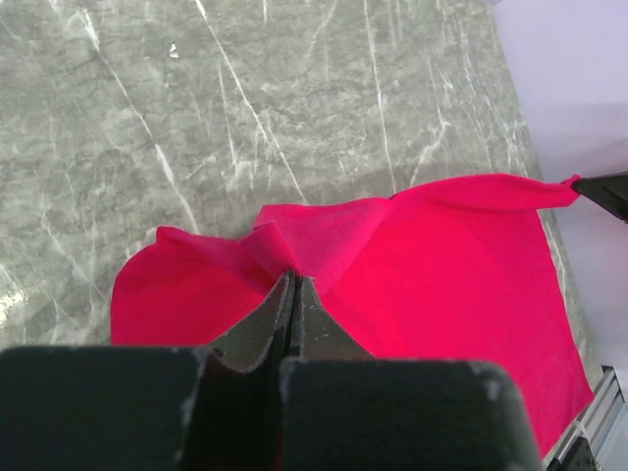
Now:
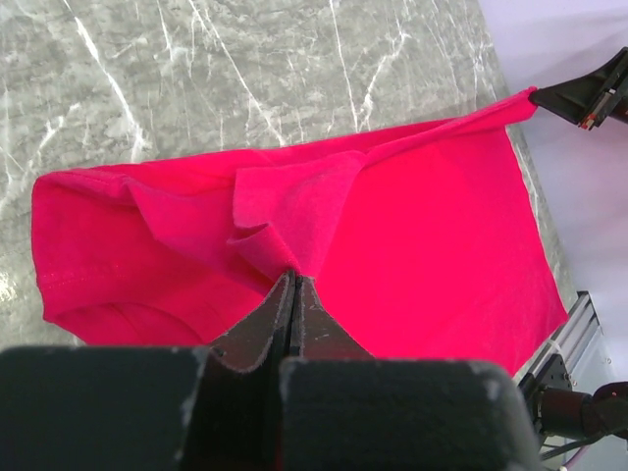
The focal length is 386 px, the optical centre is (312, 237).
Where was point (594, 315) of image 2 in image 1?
[619, 392]
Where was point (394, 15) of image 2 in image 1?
[436, 104]
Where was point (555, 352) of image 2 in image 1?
[581, 435]
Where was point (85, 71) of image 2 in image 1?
[161, 194]
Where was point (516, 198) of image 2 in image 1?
[545, 277]
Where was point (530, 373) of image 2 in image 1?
[556, 458]
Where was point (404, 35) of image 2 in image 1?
[445, 124]
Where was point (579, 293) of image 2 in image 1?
[604, 369]
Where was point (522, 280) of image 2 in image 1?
[549, 361]
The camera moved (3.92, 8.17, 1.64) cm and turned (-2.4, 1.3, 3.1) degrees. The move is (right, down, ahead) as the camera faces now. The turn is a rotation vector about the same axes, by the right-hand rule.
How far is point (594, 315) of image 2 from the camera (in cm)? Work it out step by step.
Match in image 1: (619, 392)
Lens distortion: small
Corrected for the turn = (619, 392) rotated by (2.4, -1.3, -3.1) degrees = (608, 355)
Disparity in y = 355 − 315 = 40 px
Pixels from centre = 355 − 237 = 118 px
Depth = (focal length × move down − pixels from centre × move ahead) ÷ disparity = (386 × 8.17 − 118 × 1.64) ÷ 40 = (3153.62 − 193.52) ÷ 40 = 2960.1 ÷ 40 = 74.0 cm
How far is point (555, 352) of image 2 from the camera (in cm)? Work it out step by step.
Match in image 1: (581, 435)
Lens distortion: small
Corrected for the turn = (581, 435) rotated by (2.4, -1.3, -3.1) degrees = (573, 398)
Disparity in y = 398 − 352 = 46 px
Pixels from centre = 398 − 237 = 161 px
Depth = (focal length × move down − pixels from centre × move ahead) ÷ disparity = (386 × 8.17 − 161 × 1.64) ÷ 46 = (3153.62 − 264.04) ÷ 46 = 2889.58 ÷ 46 = 62.8 cm
